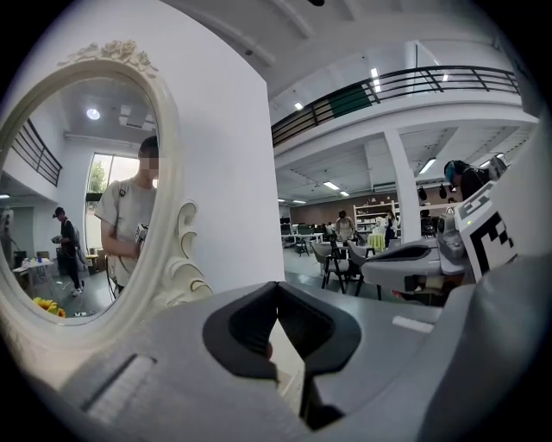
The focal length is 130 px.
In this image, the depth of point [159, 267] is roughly 19 centimeters.
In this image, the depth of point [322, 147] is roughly 212 centimeters.
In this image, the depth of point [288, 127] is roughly 274 centimeters.
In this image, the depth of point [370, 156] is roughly 250 centimeters.
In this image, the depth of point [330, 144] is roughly 201 centimeters.
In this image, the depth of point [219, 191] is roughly 34 centimeters.
